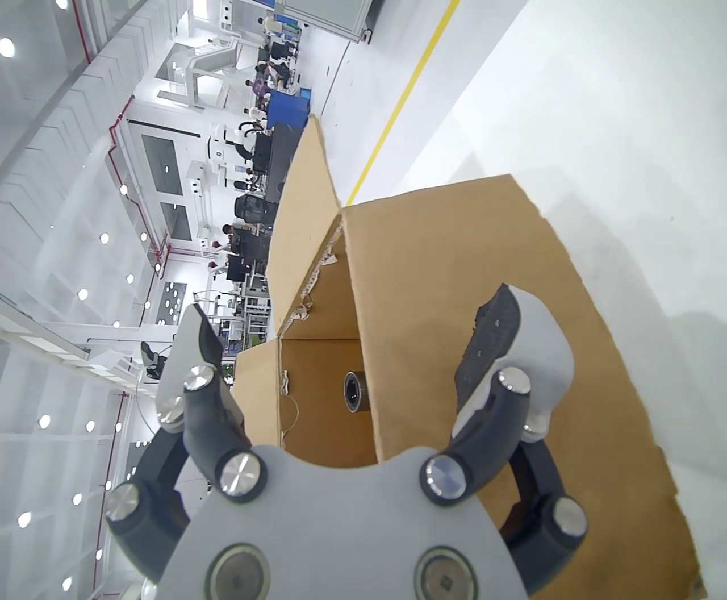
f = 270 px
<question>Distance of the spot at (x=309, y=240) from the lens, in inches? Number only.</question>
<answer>9.8</answer>
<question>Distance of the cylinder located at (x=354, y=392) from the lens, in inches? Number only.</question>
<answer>14.4</answer>
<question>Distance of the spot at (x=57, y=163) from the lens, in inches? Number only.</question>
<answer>151.3</answer>
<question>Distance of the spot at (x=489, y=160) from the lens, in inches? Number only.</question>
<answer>10.5</answer>
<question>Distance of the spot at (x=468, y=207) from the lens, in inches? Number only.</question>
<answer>7.7</answer>
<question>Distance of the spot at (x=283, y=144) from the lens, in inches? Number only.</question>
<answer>157.4</answer>
